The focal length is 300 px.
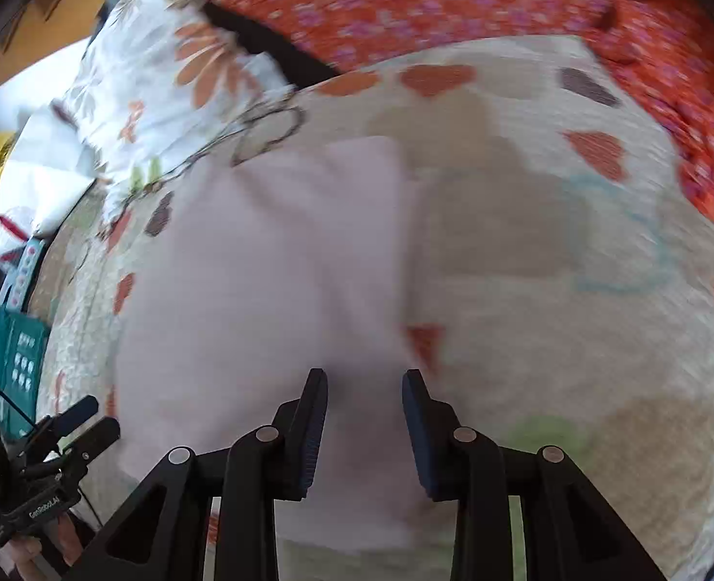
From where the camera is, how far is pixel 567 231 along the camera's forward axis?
0.149 metres

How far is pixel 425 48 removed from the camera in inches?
12.53

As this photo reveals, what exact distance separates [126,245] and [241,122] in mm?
262

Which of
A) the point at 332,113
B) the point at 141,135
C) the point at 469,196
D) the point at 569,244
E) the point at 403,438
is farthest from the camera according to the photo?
the point at 141,135

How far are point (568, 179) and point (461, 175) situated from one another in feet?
0.267

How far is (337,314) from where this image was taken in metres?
0.133

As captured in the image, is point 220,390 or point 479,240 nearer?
point 220,390

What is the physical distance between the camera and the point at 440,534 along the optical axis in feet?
0.329

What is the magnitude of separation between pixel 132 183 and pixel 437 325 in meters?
0.545

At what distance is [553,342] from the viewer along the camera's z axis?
0.418 ft

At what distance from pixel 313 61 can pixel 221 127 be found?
17.3 centimetres

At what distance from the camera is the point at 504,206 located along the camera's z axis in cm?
17.1

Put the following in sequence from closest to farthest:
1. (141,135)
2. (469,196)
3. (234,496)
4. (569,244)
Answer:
(234,496), (569,244), (469,196), (141,135)

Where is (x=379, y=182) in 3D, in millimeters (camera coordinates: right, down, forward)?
(14, -65, 173)

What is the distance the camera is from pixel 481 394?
0.130m

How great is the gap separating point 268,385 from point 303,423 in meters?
0.061

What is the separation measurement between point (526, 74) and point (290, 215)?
0.936 feet

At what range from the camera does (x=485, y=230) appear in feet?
0.553

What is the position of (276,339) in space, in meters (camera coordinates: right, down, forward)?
(-0.038, 0.022, 0.134)

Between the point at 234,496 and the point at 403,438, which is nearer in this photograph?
the point at 234,496

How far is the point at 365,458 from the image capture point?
4.38 inches

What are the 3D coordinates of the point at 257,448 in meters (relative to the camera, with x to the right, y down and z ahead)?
(-0.024, 0.037, 0.060)

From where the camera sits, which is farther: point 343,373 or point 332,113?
point 332,113
